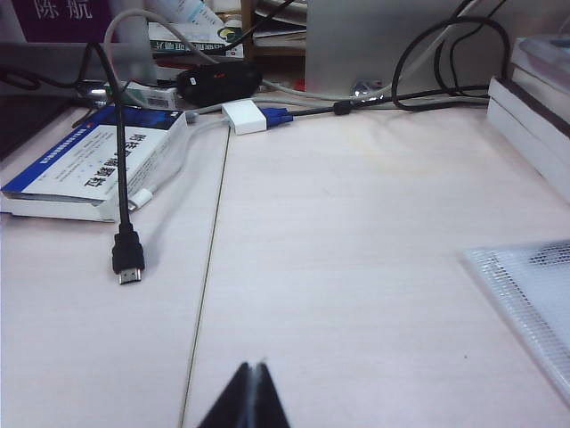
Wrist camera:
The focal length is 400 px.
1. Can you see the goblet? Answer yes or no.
no
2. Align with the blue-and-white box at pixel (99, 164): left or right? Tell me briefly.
That's left.
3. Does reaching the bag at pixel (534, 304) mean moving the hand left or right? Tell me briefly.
Right, judging by the image.
